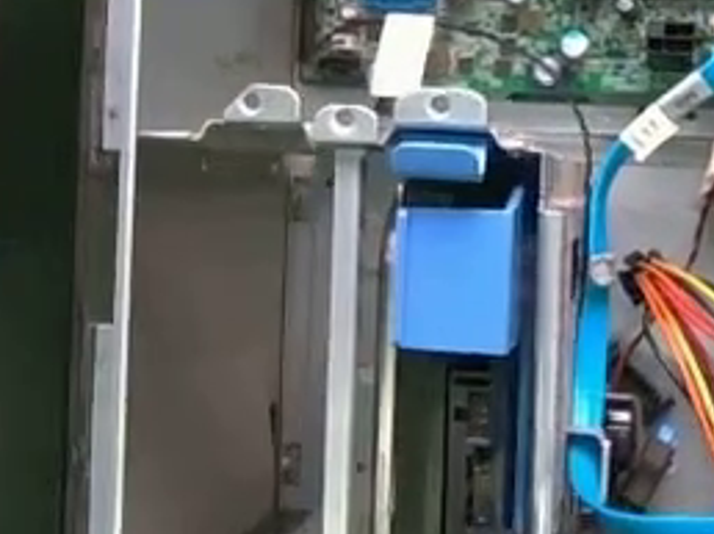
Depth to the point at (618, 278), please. 0.336 m
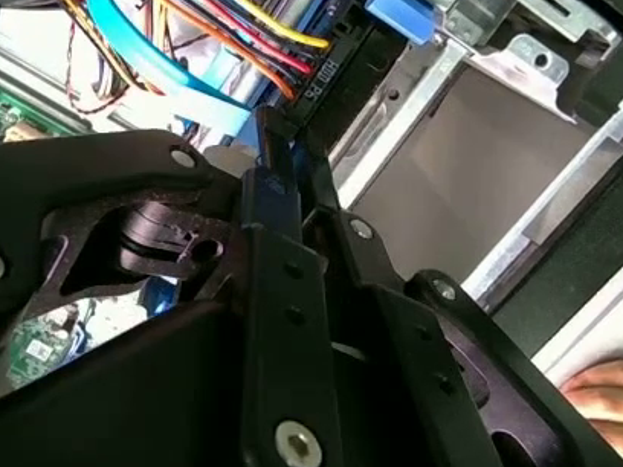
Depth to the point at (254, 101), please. 0.160 m
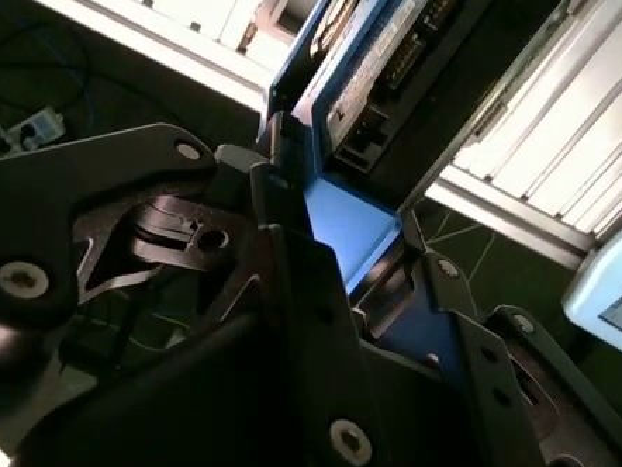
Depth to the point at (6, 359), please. 0.065 m
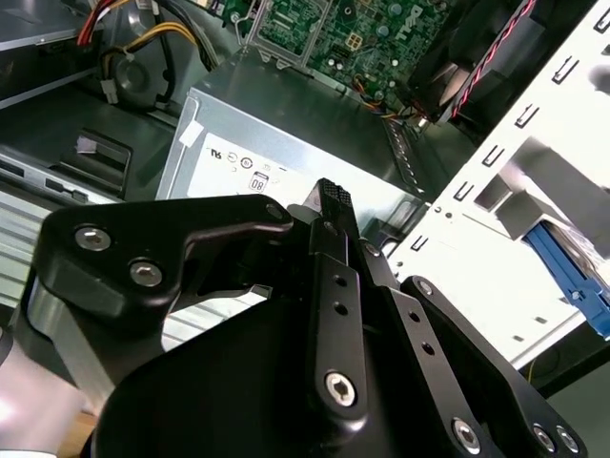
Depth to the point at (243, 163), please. 0.209 m
